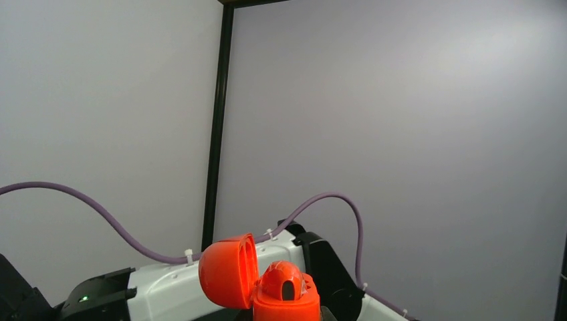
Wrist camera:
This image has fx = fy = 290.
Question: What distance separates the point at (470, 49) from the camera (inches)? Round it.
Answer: Approximately 29 in.

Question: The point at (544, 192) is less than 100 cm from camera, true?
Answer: Yes.

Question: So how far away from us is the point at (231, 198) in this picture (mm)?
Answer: Approximately 1083 mm.

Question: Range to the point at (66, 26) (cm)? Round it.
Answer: Approximately 62 cm.

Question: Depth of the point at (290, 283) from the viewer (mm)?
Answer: Approximately 83 mm.

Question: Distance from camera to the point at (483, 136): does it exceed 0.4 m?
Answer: Yes.

